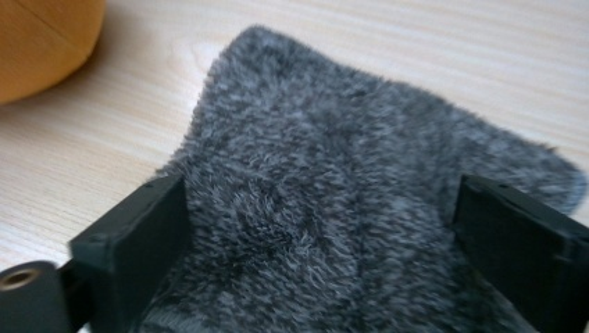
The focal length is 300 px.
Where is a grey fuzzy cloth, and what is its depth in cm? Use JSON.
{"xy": [347, 193], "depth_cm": 10.5}
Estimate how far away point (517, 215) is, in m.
0.065
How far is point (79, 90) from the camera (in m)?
0.156
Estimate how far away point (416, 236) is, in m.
0.097
